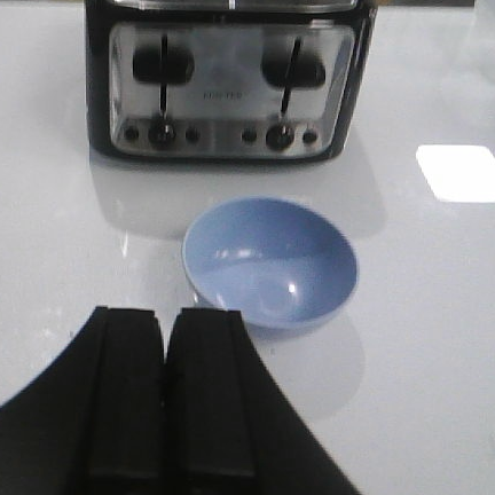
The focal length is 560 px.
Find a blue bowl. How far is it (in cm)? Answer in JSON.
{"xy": [262, 258], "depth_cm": 48.5}
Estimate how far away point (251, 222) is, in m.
0.479
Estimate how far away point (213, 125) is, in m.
0.545
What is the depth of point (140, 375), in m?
0.093
